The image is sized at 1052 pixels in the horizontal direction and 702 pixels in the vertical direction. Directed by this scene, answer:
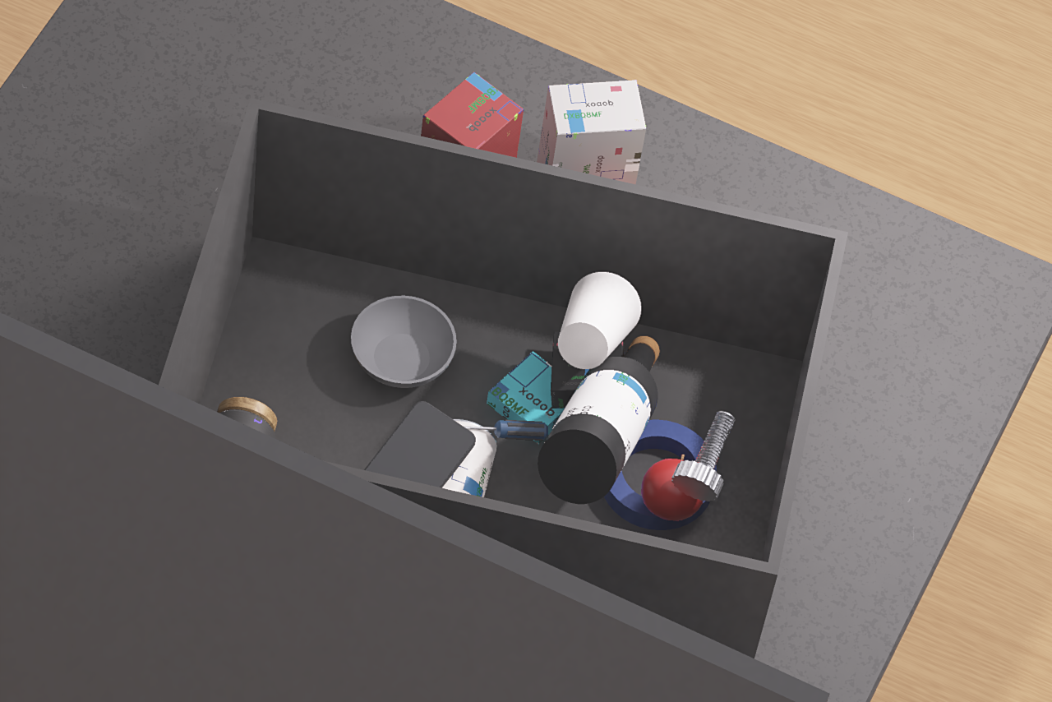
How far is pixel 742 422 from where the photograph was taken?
3.972m

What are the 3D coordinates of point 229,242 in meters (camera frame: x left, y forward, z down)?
(0.291, 3.875, -0.107)

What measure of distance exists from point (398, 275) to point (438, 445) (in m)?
0.267

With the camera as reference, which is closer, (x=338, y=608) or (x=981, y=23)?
(x=338, y=608)

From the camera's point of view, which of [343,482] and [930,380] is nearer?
[343,482]

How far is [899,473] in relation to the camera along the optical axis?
3.958m

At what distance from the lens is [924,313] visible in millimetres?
4069

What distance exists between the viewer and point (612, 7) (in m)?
5.220

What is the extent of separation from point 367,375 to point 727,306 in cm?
36.9

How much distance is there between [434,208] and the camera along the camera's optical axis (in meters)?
3.938

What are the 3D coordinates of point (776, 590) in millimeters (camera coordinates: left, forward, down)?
(-246, 3869, 235)

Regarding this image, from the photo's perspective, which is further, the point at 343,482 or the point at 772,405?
the point at 772,405

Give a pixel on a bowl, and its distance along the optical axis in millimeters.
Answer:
[403, 341], 3985 millimeters

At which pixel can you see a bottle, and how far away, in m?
(601,426), 3.696 m

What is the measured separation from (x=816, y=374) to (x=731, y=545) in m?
0.232

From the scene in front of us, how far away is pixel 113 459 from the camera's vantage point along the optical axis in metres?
3.336

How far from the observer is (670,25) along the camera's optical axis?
521.3 centimetres

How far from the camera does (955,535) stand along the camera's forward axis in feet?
15.784

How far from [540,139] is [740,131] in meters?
0.246
